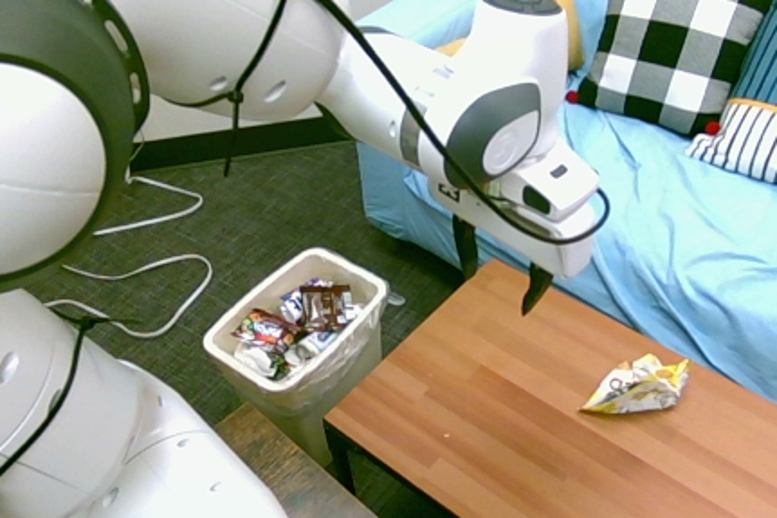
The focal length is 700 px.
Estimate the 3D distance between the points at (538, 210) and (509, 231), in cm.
6.8
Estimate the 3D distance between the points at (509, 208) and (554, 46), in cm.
18.1
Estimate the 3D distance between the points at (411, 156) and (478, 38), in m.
0.11
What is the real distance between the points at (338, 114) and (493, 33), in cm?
14.7
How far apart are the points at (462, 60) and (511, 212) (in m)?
0.20
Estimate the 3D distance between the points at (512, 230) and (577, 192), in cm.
9.5
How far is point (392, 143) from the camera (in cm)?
59.4
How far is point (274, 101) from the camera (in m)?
0.38
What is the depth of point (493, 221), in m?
0.75
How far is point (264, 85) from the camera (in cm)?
35.9
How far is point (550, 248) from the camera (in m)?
0.70
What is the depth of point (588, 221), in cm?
68.4
